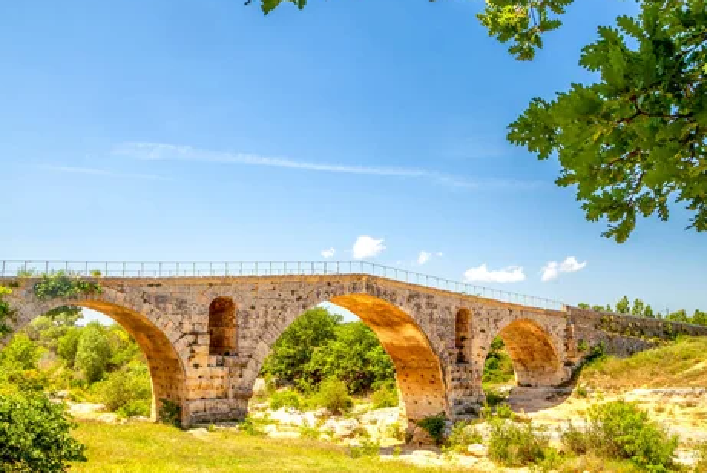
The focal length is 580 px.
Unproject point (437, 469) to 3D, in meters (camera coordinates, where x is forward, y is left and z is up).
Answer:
(17.08, -2.43, -6.77)

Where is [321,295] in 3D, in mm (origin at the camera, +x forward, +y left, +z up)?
(24937, 1416, -2556)

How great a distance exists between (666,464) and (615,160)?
1730cm

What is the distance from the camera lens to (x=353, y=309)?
28.6 meters

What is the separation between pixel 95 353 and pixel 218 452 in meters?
25.5

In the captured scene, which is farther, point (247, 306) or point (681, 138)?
point (247, 306)

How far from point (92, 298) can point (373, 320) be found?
14829 mm

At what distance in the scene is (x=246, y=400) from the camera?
73.3ft

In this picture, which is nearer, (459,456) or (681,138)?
(681,138)

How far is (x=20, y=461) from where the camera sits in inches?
270

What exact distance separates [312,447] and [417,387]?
11768 mm

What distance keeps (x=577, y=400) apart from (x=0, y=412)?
33.6 metres

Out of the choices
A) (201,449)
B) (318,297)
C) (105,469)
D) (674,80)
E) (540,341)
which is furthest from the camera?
(540,341)

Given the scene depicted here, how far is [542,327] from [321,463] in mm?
25318

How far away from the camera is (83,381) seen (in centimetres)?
3728

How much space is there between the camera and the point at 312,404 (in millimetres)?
33404

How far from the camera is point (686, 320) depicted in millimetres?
55161

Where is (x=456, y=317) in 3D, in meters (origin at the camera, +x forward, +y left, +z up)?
(31.35, -5.44, -4.31)

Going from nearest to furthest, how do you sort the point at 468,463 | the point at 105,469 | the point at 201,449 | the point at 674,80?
the point at 674,80 → the point at 105,469 → the point at 201,449 → the point at 468,463

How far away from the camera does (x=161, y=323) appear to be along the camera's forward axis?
67.3 feet

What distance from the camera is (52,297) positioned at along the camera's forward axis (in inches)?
715

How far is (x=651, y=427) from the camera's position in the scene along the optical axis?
17.6m

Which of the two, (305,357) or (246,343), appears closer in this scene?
(246,343)
